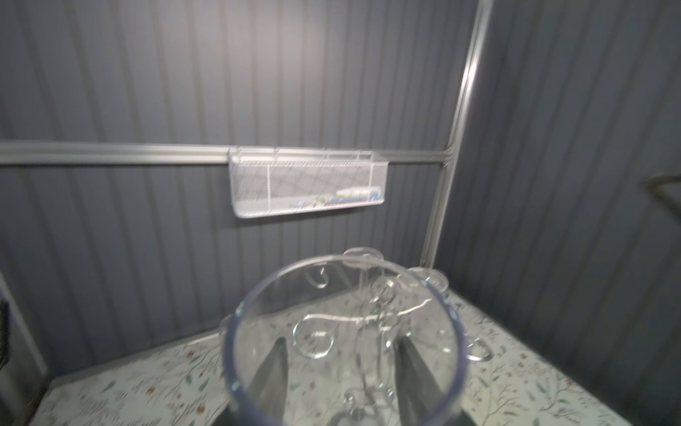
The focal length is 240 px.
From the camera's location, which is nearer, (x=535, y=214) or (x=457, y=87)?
(x=535, y=214)

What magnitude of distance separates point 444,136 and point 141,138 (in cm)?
90.0

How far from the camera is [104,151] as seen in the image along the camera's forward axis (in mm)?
447

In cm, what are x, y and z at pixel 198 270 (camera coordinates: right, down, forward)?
(-37.1, 13.9, 62.1)

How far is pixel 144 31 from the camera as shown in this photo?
1.418 ft

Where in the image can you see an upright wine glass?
[342,295]

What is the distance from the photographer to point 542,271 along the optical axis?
2.301 feet

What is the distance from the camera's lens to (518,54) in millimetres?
702

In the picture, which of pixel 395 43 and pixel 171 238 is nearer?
pixel 171 238

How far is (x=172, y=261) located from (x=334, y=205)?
16.49 inches

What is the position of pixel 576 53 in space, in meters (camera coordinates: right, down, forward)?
(0.587, -0.373, 0.592)

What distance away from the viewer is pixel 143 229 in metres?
0.532

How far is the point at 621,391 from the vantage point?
58.3cm

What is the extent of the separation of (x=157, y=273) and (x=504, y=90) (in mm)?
1088

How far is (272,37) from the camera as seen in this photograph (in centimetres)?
52.7

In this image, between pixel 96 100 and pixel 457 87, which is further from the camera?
pixel 457 87

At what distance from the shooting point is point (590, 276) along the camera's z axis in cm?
61.1

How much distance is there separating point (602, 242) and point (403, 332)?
0.791m
